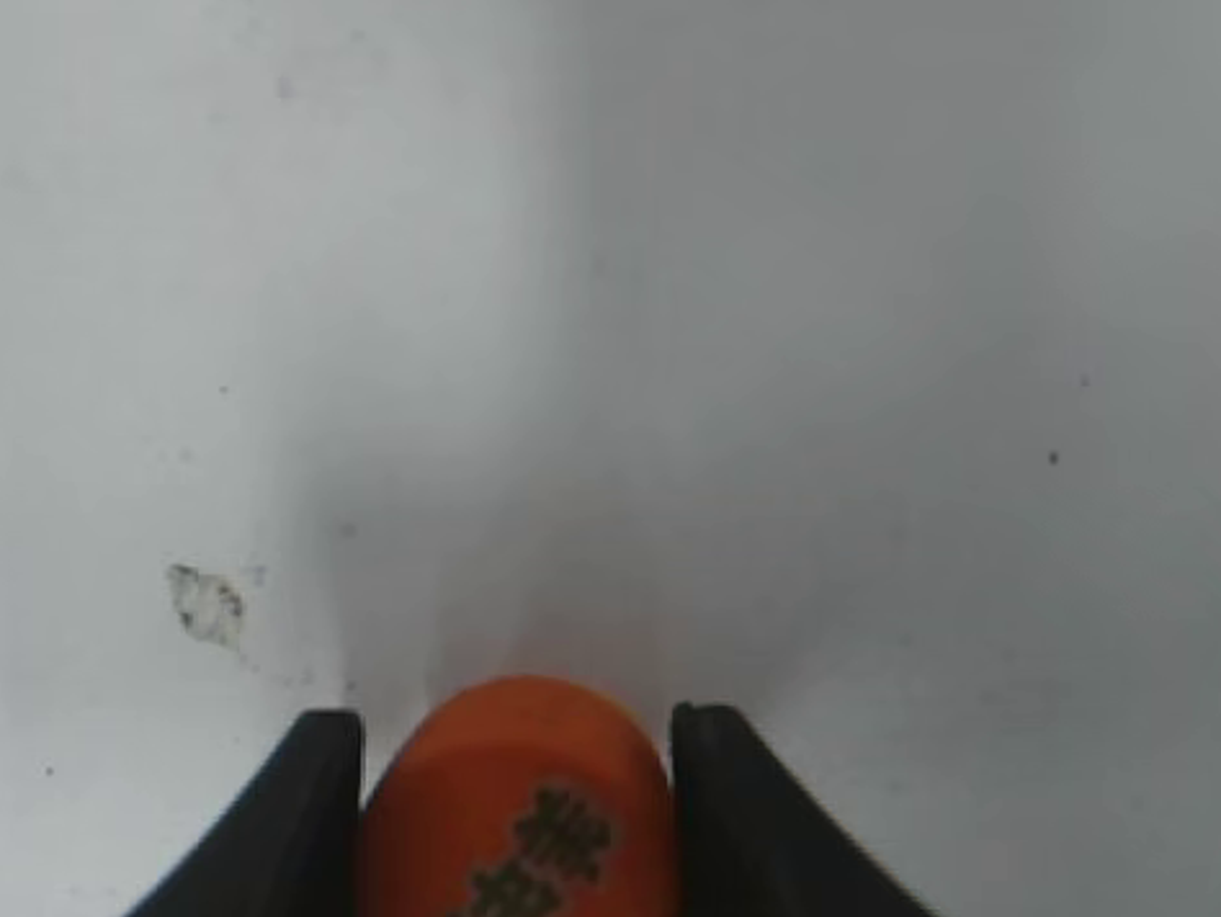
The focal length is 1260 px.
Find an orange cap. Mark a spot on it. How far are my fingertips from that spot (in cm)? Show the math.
Where the fingertips would meet: pixel (521, 811), depth ≈ 12.1 cm
Orange cap: pixel (519, 830), depth ≈ 10.3 cm
Forward = object depth - fingertip depth = 10.3 - 12.1 = -1.8 cm
Right of the fingertips ≈ 0.0 cm
Down from the fingertips ≈ -0.2 cm
Straight-line distance = √(forward² + right² + down²) = √((-1.8)² + 0.0² + (-0.2)²) = 1.8 cm
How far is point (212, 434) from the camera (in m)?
0.126
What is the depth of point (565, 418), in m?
0.122
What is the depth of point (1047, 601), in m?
0.122
